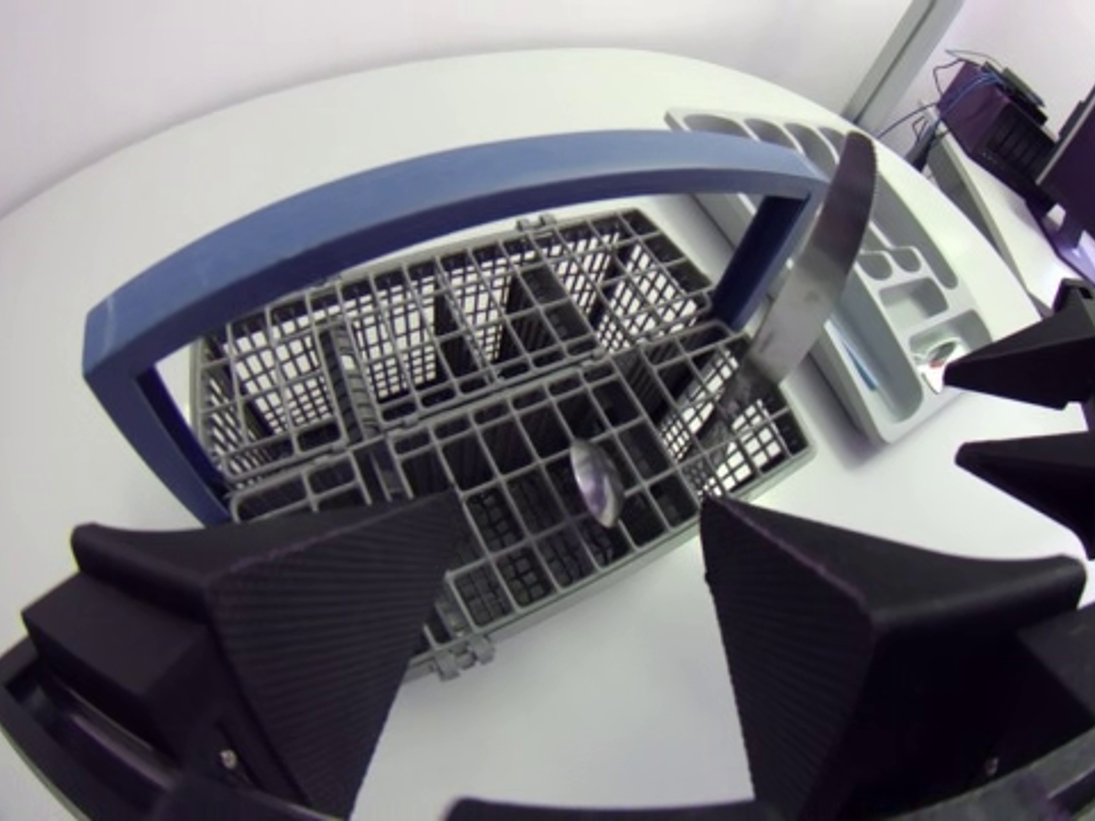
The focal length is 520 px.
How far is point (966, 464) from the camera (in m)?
0.154
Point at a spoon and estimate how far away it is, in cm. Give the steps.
Pixel: (591, 484)
Edges: (581, 441), (616, 523)
Apparent size = √((616 − 581)² + (523 − 441)²) = 89 px
Actual size ≈ 2.8 cm
Distance from the camera = focal length × actual size / apparent size = 520 × 2.8 / 89 = 16.4 cm
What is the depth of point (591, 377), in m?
0.193
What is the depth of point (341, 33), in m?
0.428
